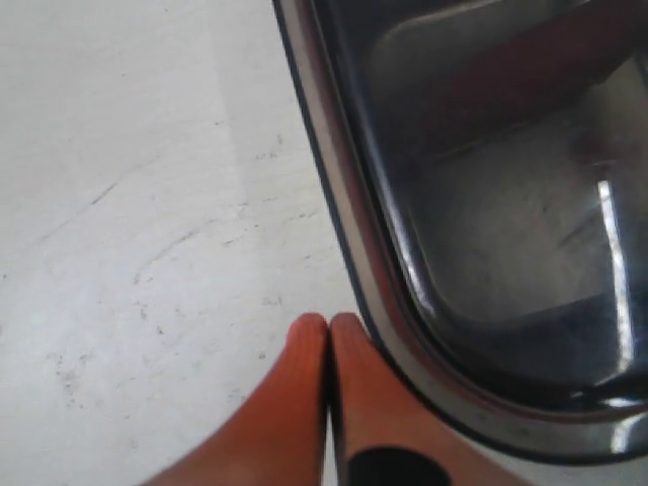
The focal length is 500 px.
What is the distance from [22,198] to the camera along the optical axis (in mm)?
195

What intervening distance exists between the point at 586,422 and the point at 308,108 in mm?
140

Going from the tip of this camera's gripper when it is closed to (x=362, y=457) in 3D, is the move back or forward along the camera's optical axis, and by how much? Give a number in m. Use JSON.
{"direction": "back", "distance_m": 0.056}

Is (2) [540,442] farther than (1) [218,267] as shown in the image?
No

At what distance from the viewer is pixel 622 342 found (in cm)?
16.4

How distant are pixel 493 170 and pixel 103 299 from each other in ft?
0.49

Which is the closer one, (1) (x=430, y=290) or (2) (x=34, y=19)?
(1) (x=430, y=290)

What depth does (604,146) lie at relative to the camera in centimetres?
17.3

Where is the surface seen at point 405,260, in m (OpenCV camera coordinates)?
(0.029, 0.014, 0.175)

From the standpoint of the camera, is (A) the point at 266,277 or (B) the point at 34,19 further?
(B) the point at 34,19

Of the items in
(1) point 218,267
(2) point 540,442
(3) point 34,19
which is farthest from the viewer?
(3) point 34,19

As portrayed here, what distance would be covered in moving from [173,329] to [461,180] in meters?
0.12

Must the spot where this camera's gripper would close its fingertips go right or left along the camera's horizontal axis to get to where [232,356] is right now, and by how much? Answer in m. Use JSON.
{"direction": "left", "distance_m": 0.034}

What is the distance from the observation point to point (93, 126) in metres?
0.20

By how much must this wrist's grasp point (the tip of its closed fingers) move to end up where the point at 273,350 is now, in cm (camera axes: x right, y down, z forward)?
(-1.9, 1.5, 5.9)

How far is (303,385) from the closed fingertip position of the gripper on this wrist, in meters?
0.04

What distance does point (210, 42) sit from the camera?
7.80 inches

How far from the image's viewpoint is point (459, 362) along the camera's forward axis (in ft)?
0.55

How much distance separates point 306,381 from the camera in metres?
0.09

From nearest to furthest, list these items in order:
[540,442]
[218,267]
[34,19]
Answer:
[540,442]
[218,267]
[34,19]

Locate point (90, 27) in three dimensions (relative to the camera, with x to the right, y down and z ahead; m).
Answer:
(-0.094, -0.078, 0.203)

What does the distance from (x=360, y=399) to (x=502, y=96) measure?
0.14 m

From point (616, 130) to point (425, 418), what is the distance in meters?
0.14

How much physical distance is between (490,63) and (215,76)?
10.3 centimetres

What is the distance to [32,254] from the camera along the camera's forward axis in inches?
7.52

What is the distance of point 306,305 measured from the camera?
0.589 ft

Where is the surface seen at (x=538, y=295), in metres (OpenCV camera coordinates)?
(0.073, 0.025, 0.170)
